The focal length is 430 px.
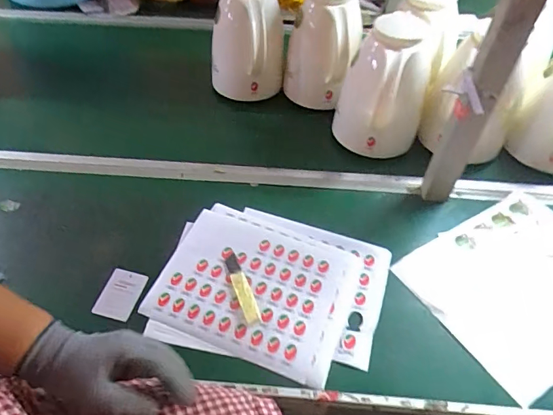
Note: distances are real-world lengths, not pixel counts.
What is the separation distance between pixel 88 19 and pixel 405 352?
90.1 cm

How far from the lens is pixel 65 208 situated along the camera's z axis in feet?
2.055

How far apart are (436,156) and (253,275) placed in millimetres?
339

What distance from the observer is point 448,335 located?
21.96 inches

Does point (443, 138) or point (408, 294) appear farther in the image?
point (443, 138)

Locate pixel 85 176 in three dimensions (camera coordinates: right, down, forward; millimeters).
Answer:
(-299, -49, 663)

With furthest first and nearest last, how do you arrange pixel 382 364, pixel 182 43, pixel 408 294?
1. pixel 182 43
2. pixel 408 294
3. pixel 382 364

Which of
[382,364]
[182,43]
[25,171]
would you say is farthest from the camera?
[182,43]

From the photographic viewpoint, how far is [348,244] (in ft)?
2.056

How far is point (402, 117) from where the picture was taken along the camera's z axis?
2.535 feet

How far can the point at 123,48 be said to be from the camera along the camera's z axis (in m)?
0.909

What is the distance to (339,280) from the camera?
587 millimetres

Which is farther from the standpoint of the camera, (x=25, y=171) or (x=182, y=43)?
(x=182, y=43)

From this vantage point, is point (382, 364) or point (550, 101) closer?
point (382, 364)

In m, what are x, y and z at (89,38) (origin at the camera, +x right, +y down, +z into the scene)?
(-0.429, -0.387, 0.966)

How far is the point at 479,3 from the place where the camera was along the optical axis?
0.833 meters

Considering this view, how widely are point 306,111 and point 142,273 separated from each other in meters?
0.417

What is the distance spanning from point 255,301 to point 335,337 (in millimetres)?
107

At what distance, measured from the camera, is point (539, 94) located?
727 mm

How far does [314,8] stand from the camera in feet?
2.247

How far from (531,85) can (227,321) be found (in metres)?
0.626

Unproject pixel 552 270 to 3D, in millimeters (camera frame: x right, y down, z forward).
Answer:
(387, 88, 636)

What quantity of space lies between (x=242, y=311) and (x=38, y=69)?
95.6cm
